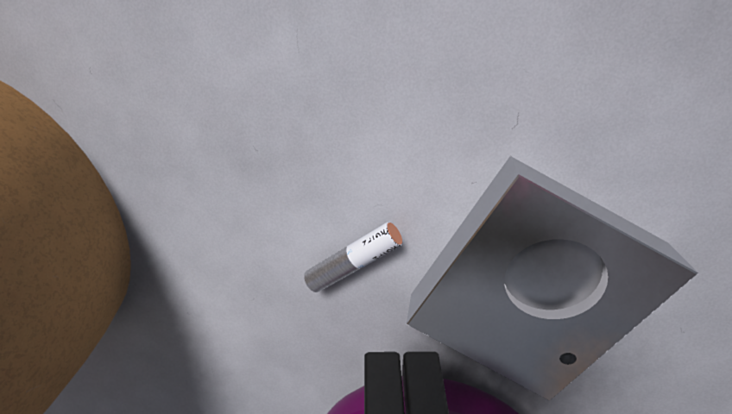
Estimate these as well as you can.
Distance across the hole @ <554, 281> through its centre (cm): 3
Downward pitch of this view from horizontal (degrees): 63
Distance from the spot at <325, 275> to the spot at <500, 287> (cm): 7
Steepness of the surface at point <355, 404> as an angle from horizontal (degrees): 87
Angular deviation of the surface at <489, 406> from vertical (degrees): 10
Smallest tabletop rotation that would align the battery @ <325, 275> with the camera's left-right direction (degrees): 38
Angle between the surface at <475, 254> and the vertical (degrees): 90
